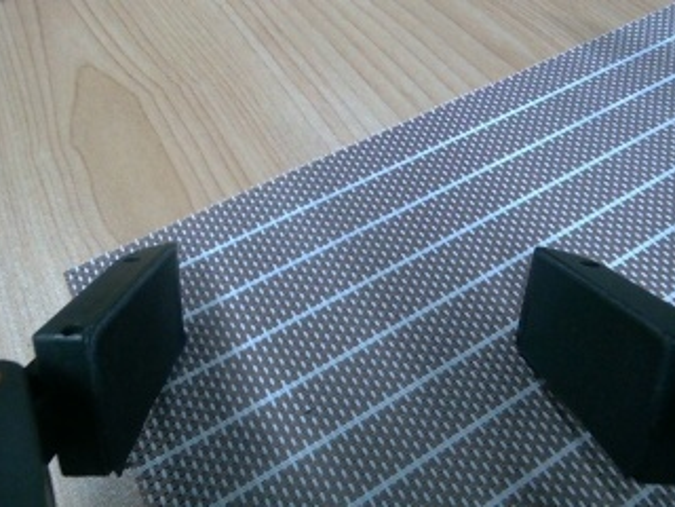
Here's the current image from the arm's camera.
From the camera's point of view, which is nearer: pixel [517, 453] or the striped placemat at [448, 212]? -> pixel [517, 453]
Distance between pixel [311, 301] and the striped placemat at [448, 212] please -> about 0.044 meters
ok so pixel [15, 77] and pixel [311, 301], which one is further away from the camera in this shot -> pixel [15, 77]
